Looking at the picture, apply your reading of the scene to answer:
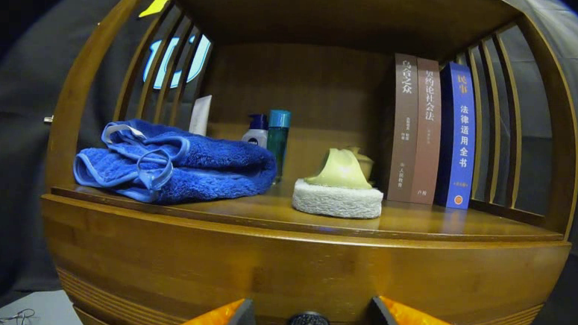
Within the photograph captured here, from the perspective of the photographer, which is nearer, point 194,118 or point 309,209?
point 309,209

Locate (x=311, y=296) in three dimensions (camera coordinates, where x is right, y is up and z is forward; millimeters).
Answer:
(12, -87, 120)

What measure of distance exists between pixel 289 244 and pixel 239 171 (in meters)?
0.137

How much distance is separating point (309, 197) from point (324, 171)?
27mm

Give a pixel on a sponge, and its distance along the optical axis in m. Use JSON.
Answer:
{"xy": [337, 197], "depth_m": 0.174}

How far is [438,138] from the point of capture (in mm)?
312

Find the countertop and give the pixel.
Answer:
[442, 221]

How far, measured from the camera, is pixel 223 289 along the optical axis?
0.124 meters

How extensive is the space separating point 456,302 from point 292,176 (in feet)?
1.290

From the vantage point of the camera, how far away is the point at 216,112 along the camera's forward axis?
50.1 centimetres

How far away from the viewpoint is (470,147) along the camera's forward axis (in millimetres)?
290

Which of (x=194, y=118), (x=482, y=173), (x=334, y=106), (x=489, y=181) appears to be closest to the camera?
(x=489, y=181)

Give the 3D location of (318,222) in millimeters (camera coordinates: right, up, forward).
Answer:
(18, -42, 145)

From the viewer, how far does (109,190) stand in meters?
0.166

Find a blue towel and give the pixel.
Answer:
(177,162)

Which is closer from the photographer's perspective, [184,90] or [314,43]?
[184,90]

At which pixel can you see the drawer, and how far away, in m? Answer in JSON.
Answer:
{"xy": [307, 277], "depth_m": 0.122}

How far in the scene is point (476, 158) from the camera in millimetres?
312

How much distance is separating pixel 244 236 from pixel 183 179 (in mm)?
76

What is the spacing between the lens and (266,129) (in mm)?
441

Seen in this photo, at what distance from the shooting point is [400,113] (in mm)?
320
